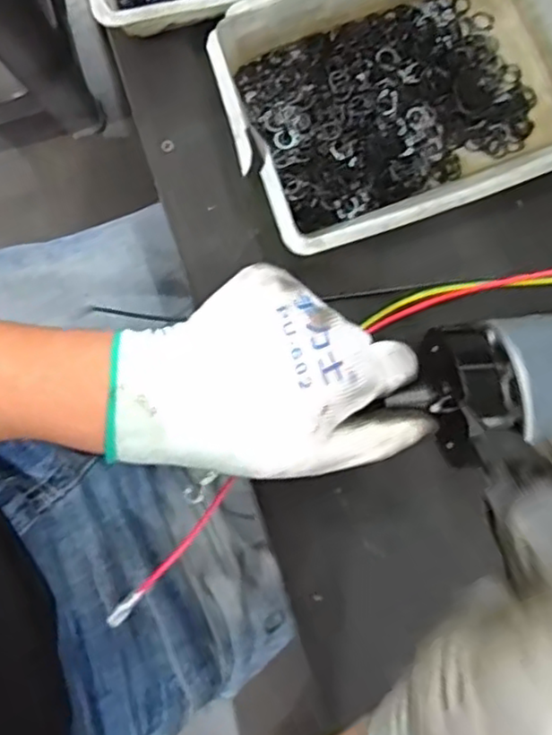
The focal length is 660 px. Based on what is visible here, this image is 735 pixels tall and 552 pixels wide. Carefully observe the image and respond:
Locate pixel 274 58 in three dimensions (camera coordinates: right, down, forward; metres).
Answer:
(0.000, -0.187, 0.371)

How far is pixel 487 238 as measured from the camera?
0.40 metres

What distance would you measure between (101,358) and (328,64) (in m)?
0.22

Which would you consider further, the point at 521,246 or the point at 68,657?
the point at 68,657

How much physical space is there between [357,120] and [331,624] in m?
0.28

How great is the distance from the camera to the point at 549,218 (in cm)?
40.3

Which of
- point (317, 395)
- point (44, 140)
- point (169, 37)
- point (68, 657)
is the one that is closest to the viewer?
point (317, 395)

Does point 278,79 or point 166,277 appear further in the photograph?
point 166,277

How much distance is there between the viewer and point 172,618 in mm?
509

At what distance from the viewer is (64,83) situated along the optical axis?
3.099 ft

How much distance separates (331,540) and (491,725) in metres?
0.23

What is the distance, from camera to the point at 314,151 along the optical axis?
0.37 m

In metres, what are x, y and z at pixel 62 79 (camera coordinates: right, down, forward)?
(-0.335, -0.451, 0.935)

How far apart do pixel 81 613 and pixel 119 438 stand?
22.9cm

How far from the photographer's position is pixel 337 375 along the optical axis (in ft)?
1.02

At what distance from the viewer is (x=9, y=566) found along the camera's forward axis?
0.42m

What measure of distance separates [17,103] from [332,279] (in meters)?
0.79

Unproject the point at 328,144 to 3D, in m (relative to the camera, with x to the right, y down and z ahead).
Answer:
(0.030, -0.131, 0.373)

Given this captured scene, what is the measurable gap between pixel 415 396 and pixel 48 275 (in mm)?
316

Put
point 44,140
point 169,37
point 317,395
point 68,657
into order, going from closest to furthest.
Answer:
point 317,395 → point 169,37 → point 68,657 → point 44,140

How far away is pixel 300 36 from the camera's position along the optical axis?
0.37 metres

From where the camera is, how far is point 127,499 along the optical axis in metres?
0.53

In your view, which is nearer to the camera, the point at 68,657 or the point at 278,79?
the point at 278,79
